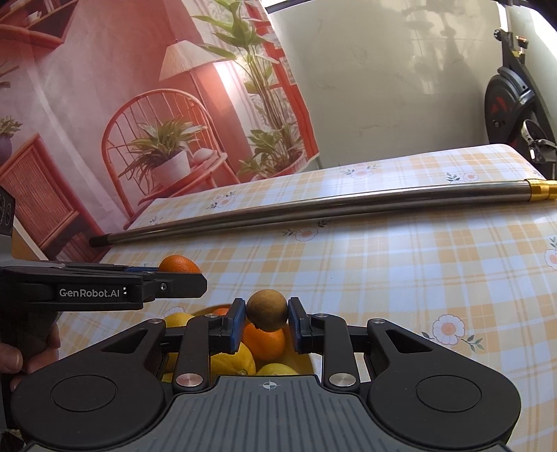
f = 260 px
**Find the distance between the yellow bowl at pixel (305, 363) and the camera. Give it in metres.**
~0.185 m

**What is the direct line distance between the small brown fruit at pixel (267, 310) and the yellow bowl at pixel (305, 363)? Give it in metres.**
~0.085 m

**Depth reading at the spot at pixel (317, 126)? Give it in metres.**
~1.274 m

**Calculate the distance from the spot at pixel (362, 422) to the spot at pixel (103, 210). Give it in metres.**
~0.866 m

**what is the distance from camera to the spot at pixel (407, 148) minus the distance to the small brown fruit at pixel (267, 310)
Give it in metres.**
~1.080 m

